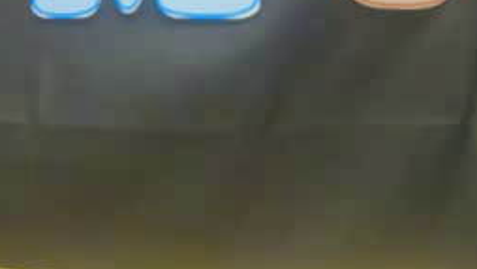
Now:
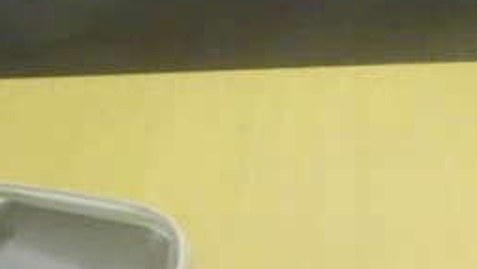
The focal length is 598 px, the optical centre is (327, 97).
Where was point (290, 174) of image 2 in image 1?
out of view
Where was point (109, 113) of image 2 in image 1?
out of view
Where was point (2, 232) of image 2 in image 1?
out of view
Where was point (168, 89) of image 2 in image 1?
out of view
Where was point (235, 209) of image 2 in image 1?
out of view
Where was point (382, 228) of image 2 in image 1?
out of view
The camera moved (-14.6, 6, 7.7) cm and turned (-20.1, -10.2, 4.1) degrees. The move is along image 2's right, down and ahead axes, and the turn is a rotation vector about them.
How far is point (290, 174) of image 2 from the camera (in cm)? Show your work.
In image 1: out of view, so can't triangulate
Depth ≈ 51.9 cm
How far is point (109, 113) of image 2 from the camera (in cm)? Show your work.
In image 1: out of view, so can't triangulate
Depth ≈ 62.9 cm
